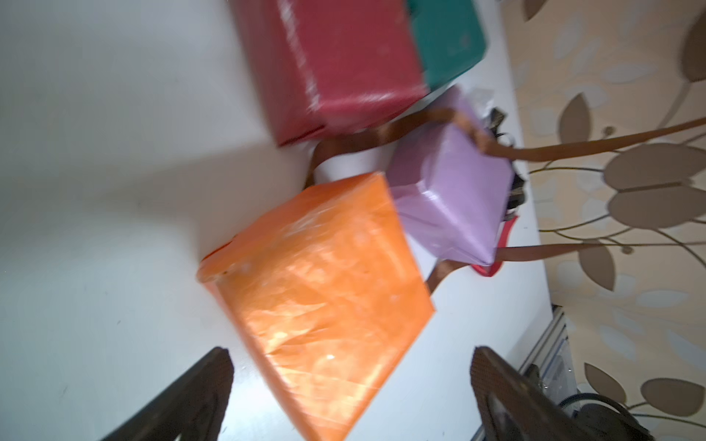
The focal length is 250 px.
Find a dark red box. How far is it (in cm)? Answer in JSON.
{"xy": [332, 52], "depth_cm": 17.5}
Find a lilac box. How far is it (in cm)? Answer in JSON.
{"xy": [449, 184], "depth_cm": 24.1}
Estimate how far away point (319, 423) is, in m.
0.15
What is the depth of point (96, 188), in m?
0.16
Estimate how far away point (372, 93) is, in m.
0.20
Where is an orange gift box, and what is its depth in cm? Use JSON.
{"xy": [314, 282], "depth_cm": 15.3}
